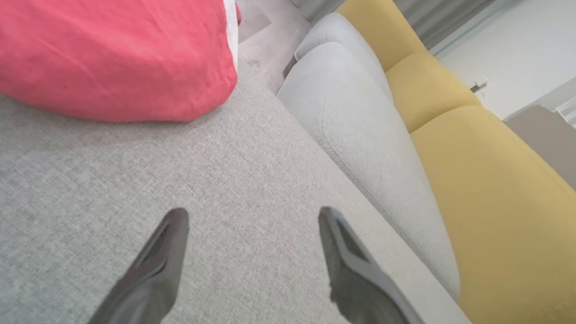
(1) Which of the spot at pixel <512, 309> and the spot at pixel <571, 48> is the camera farther from?
Solution: the spot at pixel <571, 48>
(2) What is the distance between the camera and the spot at pixel <189, 152>?
Solution: around 0.21 m
(3) What distance is there between the spot at pixel <263, 258> and the spot at pixel <571, 48>?
Solution: around 2.40 m
(4) Distance between the spot at pixel <410, 94> and the spot at pixel <424, 97> please
Solution: around 0.16 m
(5) Could you estimate how far the spot at pixel <335, 37> is from the camera?
Solution: around 1.68 m
(6) Camera distance of the spot at pixel <424, 97>?
Solution: around 1.90 m
(7) Tell me how far into the scene the spot at pixel <410, 94> sits, measured from the camera.
Solution: around 2.06 m
